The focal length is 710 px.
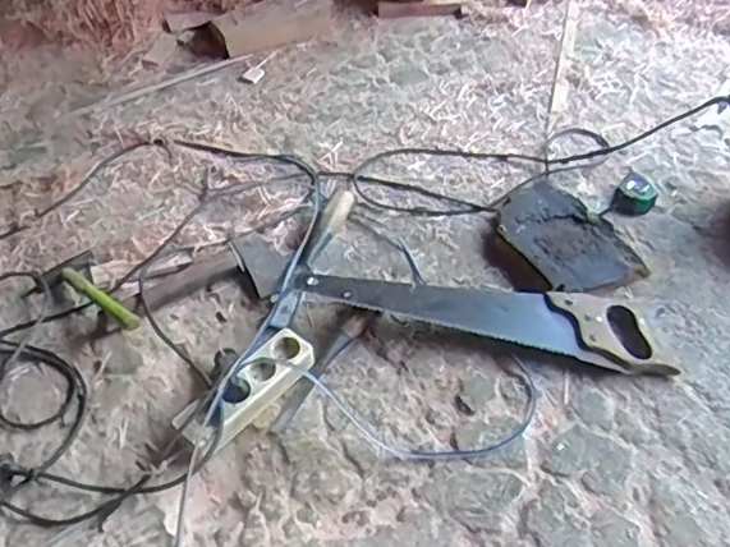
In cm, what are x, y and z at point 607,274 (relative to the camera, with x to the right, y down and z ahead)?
(35.5, 0.1, 104.4)

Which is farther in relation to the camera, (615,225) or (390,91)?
(390,91)

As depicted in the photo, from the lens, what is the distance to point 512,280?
1.064 m

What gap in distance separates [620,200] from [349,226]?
17.81 inches

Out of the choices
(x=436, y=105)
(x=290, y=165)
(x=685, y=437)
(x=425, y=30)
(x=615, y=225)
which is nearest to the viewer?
(x=685, y=437)

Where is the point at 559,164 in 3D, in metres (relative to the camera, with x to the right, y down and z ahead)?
(0.338, -0.190, 1.242)

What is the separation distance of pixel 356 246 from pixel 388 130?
0.307 metres

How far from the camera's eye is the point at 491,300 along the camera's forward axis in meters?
0.991

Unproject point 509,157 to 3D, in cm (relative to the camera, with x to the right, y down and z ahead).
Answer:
(25.5, -20.4, 126.0)

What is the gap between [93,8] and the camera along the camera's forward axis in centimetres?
146.8

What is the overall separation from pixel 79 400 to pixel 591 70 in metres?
1.130

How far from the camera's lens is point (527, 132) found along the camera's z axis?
52.37 inches

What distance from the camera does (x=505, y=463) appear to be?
0.870 m

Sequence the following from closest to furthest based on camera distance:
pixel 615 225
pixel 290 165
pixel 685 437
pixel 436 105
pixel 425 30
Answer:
pixel 685 437 → pixel 615 225 → pixel 290 165 → pixel 436 105 → pixel 425 30

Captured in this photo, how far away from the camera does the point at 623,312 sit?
0.995 meters

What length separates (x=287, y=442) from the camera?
892mm

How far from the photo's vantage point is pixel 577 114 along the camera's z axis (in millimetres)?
1366

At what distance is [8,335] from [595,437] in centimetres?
79.5

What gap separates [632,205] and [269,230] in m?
0.598

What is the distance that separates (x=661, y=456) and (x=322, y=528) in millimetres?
420

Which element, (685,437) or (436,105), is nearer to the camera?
(685,437)

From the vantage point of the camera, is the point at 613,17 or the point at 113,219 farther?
the point at 613,17

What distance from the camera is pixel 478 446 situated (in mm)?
886
